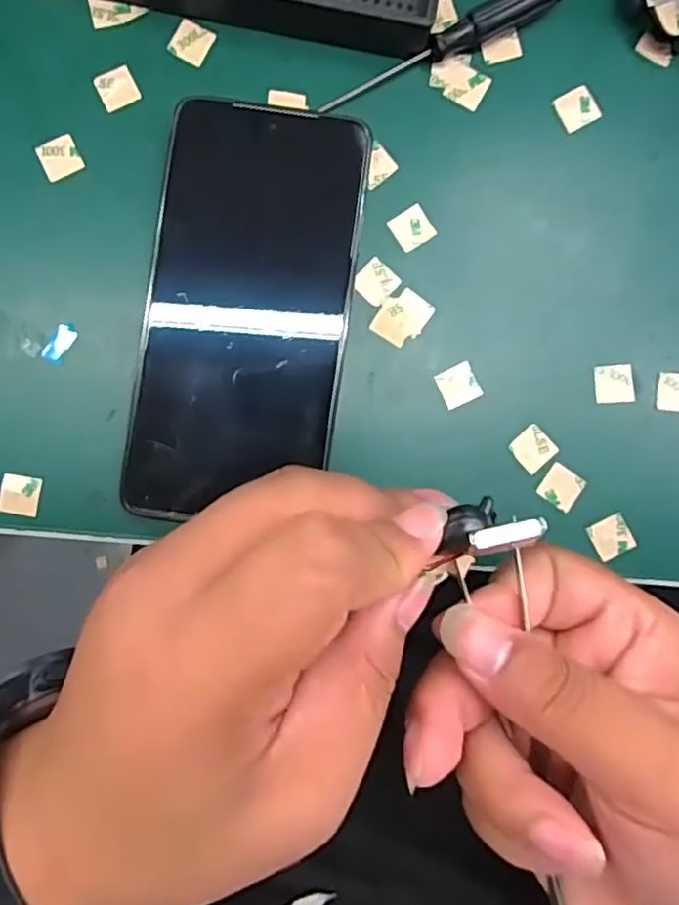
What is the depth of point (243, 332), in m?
0.248
